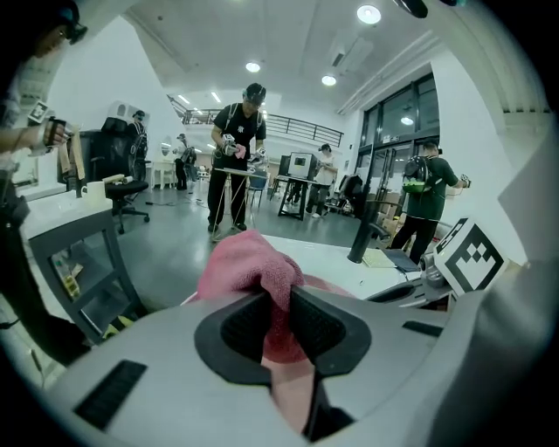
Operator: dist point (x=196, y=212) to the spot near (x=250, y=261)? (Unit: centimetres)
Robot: 210 cm
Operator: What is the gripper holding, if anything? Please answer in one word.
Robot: Cloth
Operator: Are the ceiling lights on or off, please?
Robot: Switched on
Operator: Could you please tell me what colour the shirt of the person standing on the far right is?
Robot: The person's shirt is dark green.
